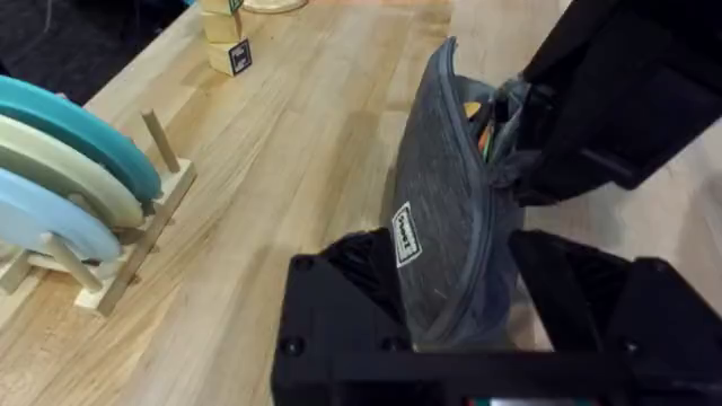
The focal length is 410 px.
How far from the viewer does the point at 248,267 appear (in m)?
0.282

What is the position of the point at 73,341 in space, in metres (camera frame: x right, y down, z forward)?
(-0.170, 0.080, 0.246)

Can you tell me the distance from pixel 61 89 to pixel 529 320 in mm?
1956

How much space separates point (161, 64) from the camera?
428 millimetres

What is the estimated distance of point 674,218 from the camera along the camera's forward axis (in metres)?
0.322

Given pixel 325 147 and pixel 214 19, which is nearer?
pixel 325 147

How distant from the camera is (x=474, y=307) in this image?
0.215 meters

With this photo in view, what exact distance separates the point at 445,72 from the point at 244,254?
18.1cm

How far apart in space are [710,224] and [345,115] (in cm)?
31.0

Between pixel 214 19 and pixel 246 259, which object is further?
pixel 214 19

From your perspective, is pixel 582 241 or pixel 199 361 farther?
pixel 582 241

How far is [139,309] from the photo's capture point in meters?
0.260

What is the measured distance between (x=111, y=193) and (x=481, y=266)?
0.202m

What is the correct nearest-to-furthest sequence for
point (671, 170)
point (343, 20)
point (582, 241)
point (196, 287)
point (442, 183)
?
point (442, 183), point (196, 287), point (582, 241), point (671, 170), point (343, 20)

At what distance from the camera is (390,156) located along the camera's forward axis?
0.355m

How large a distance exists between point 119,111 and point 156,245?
16.5cm

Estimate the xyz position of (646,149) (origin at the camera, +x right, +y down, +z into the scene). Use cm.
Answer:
(10.9, -2.2, 15.4)

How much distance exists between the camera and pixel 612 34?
15.4 cm

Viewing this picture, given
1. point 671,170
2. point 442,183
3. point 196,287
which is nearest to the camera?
point 442,183

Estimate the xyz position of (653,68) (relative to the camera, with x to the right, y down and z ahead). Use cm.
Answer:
(10.0, -4.7, 13.9)

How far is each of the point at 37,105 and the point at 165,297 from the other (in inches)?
5.10

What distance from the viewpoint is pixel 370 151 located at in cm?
35.7

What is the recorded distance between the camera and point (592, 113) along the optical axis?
0.512 ft
